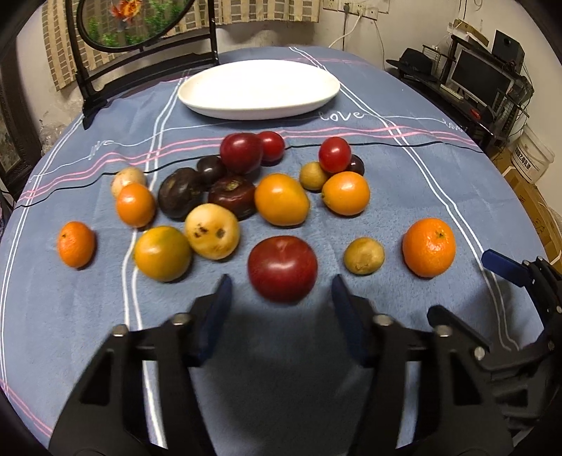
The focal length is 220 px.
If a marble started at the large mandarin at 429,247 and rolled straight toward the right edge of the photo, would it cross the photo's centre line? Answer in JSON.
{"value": "no"}
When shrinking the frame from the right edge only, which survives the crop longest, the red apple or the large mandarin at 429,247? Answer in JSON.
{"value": "the red apple"}
